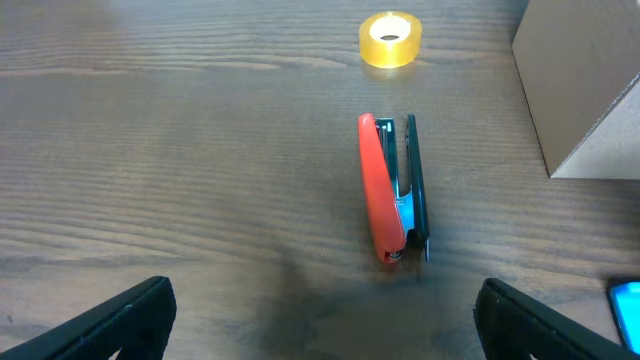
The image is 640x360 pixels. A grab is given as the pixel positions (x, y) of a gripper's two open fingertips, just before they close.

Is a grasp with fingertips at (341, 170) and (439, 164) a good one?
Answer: Yes

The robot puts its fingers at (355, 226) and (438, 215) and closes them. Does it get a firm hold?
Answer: Yes

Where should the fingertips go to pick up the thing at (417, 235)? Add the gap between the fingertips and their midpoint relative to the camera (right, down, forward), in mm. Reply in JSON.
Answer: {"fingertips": [[345, 184], [438, 181]], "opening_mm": 60, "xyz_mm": [44, 2, 211]}

